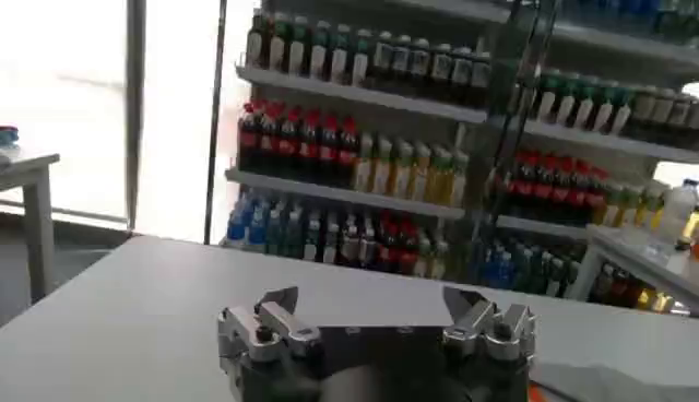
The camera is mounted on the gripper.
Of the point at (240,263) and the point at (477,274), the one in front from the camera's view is the point at (240,263).
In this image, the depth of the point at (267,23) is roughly 1.21m.
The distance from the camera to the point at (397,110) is 1.61m.
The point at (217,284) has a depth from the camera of 0.48m.
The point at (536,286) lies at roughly 1.45m from the camera.
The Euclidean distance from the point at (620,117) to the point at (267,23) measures 1.32m.
